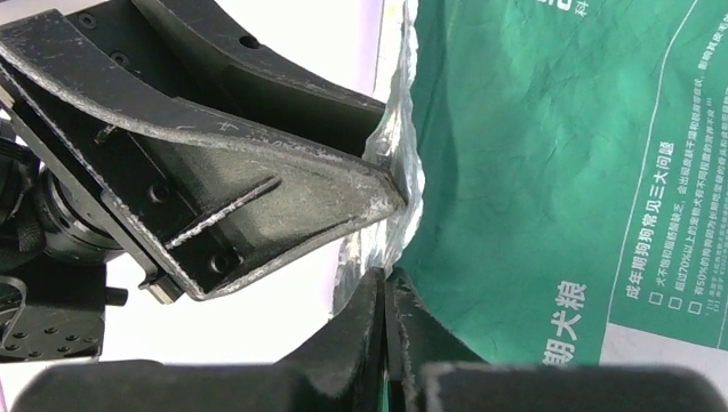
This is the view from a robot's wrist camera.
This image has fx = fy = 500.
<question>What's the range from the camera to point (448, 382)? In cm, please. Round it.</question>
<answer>3 centimetres</answer>
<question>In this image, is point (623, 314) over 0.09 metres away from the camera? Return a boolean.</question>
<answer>true</answer>
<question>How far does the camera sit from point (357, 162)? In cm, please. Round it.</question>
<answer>13 centimetres</answer>
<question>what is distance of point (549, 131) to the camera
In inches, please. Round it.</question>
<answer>5 inches</answer>
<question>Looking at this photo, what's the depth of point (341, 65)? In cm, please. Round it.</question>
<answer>96 centimetres</answer>
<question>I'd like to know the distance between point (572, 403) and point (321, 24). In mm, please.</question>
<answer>975 millimetres</answer>
